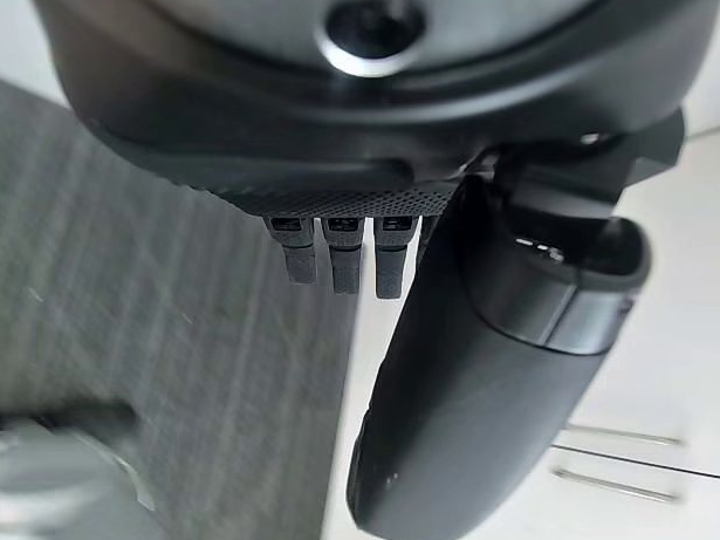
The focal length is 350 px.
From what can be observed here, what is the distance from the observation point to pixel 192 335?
0.575 m

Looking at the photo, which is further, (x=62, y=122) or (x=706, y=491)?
(x=62, y=122)

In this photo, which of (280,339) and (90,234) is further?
(280,339)

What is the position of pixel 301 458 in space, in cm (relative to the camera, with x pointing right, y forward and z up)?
(-11.4, 67.8, -36.7)

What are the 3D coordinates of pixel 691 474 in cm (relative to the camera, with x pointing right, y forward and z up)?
(35.0, 34.9, -21.6)

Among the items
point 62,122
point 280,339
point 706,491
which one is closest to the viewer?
point 706,491

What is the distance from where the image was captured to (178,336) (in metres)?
0.562

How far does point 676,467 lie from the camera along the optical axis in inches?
14.21

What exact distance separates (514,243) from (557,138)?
1.7 cm

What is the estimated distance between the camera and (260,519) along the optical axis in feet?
2.014

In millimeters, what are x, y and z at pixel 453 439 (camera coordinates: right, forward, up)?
(16, 61, -30)

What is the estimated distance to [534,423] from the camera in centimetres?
6.0

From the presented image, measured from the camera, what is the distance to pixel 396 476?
67mm

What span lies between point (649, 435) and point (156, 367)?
65.5 centimetres

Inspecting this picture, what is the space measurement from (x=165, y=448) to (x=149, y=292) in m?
0.235

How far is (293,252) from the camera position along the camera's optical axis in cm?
16.4

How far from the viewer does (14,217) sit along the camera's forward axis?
1.508 feet

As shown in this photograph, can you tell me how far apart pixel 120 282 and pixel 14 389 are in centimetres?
17.1

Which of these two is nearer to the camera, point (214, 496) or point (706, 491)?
point (706, 491)

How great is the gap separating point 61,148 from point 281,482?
0.635 metres

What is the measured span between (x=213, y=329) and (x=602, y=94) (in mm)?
630

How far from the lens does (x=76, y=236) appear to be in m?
0.497

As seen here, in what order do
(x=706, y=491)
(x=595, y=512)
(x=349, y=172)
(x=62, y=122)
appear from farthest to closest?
(x=62, y=122)
(x=595, y=512)
(x=706, y=491)
(x=349, y=172)
